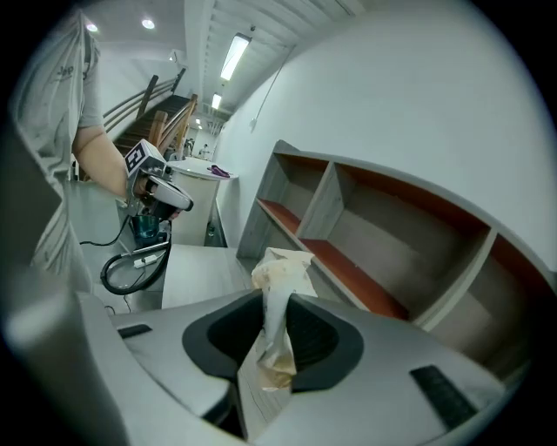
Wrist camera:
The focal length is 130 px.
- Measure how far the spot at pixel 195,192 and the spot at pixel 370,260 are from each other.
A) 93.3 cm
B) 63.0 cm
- A)
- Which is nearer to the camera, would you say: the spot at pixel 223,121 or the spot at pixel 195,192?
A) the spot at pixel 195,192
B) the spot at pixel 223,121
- A)
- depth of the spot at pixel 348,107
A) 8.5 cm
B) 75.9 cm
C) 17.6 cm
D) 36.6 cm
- D)
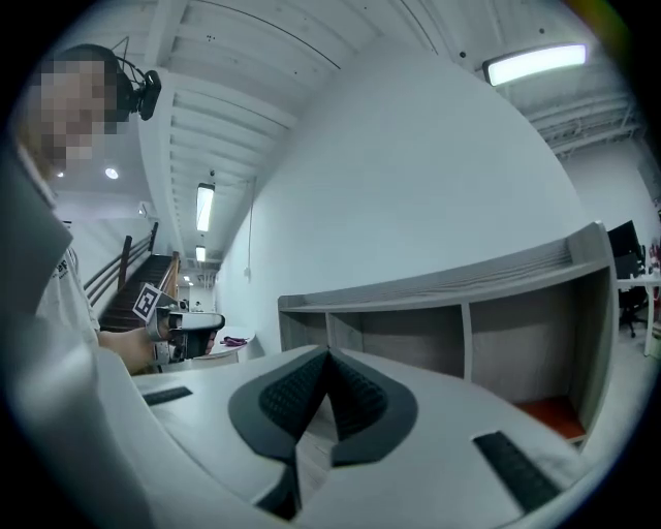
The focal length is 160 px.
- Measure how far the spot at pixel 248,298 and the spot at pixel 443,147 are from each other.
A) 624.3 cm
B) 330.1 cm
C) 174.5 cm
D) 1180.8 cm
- C)
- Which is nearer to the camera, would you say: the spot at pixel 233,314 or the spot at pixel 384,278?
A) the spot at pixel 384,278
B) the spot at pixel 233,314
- A)
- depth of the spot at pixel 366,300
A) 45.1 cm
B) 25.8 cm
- A)
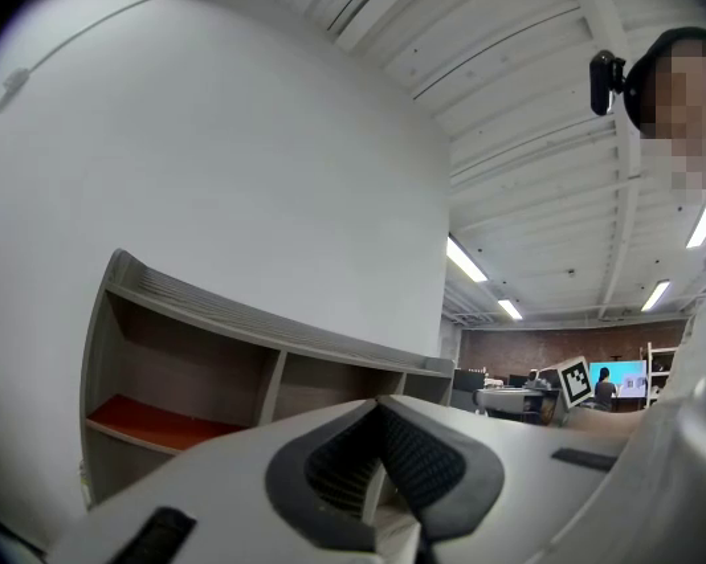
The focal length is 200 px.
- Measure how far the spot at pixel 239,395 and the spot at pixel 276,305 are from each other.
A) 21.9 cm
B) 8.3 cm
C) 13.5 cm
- A)
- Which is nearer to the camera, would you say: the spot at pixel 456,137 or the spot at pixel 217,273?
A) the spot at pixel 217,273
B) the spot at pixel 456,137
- A)
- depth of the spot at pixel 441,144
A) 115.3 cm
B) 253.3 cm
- A)
